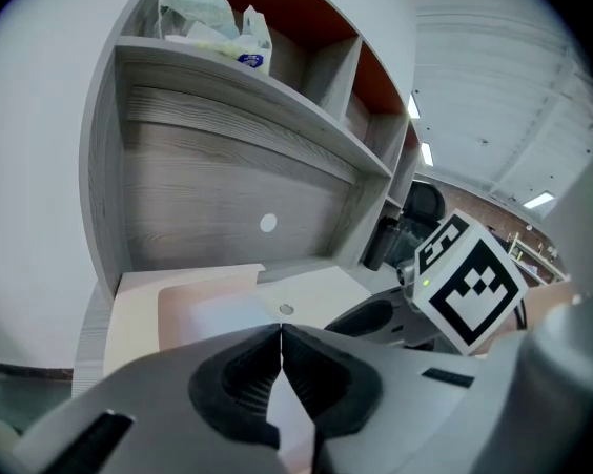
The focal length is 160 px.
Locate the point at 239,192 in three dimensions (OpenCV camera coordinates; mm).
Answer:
(-118, -94, 314)

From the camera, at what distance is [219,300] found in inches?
9.88

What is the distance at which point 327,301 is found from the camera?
1.151 ft

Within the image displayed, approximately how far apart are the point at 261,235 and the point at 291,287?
0.493ft

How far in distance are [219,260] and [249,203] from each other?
0.497 feet

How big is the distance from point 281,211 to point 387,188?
33.8cm

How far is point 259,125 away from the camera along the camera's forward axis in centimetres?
26.4

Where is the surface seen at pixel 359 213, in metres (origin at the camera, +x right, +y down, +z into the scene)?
(0.215, -0.080, 0.531)

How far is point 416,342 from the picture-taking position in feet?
0.275

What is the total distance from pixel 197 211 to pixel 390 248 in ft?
2.173

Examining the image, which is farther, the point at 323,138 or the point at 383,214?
the point at 383,214

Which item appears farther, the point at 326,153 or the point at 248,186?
the point at 326,153

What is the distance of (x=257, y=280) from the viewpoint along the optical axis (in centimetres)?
34.8

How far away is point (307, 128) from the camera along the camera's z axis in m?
0.277

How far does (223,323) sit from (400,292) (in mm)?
253

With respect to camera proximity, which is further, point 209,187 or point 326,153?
point 326,153

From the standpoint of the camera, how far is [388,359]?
0.161 feet

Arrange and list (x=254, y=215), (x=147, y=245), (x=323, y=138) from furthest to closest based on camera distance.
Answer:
(x=254, y=215) → (x=323, y=138) → (x=147, y=245)

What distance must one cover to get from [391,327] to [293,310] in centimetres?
20.9

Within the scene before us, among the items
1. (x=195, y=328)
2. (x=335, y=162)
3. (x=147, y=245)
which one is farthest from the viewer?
(x=335, y=162)

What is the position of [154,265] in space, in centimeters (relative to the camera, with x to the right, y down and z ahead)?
(-28.7, 5.4, 24.6)

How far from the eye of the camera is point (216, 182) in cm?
27.4

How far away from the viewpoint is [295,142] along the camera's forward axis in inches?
12.91
